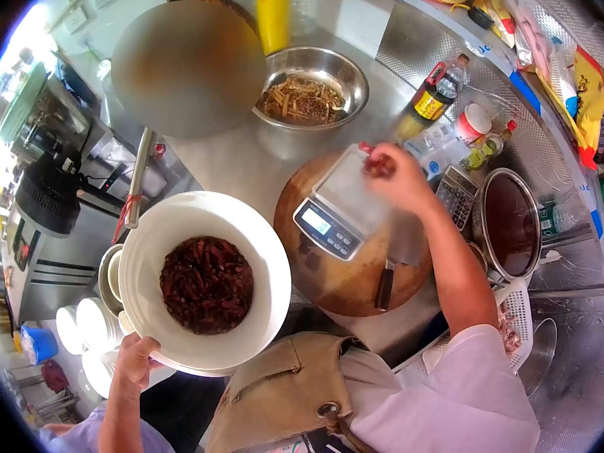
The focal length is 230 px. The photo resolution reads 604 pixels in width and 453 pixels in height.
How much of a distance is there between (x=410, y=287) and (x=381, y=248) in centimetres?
12.0

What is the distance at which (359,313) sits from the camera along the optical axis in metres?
0.498

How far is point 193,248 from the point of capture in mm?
628

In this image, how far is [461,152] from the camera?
61.4cm

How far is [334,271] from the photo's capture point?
1.702ft

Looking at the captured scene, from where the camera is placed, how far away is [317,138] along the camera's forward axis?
699 mm

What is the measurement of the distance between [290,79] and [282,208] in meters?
0.444

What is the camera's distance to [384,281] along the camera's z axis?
1.638 ft

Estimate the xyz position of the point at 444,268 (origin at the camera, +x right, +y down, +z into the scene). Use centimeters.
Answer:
(22.2, 6.8, 31.1)

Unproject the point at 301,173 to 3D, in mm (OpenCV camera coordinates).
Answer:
(-2, -129, 554)

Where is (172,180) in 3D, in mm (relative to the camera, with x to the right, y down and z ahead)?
(-776, -268, 1215)

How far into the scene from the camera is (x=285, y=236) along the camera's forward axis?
1.792 ft

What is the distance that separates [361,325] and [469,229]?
1.477ft

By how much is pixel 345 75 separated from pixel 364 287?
0.600 metres

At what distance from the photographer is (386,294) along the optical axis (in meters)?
0.491

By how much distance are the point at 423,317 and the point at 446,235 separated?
0.378 metres

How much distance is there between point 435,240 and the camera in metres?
0.321
